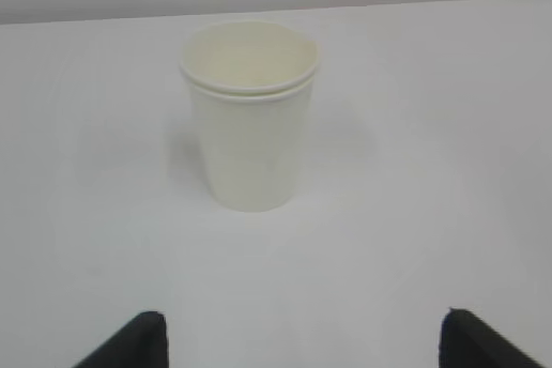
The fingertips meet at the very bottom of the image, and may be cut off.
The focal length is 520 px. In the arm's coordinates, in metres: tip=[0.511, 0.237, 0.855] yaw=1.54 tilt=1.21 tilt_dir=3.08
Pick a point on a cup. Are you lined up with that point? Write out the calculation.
Cup: pixel (251, 111)
Where the gripper would land if lowered straight down: below the picture
Error right in the picture ~ -0.022 m
Error up in the picture ~ 0.152 m
Picture right, in the arm's axes = (cos(yaw), sin(yaw)) = (cos(1.54), sin(1.54)) = (0.031, 1.000)
Picture up, in the arm's axes = (-sin(yaw), cos(yaw)) = (-1.000, 0.031)
Move = error right * picture right + error up * picture up = -0.022 * (0.031, 1.000) + 0.152 * (-1.000, 0.031) = (-0.153, -0.017) m
Target = tip + move = (0.511, 0.237) + (-0.153, -0.017) = (0.358, 0.220) m
Distance to move = sqrt((-0.153)**2 + (-0.017)**2) = 0.154 m
Lined up (within 0.02 m)? 0.154 >= 0.02, so no
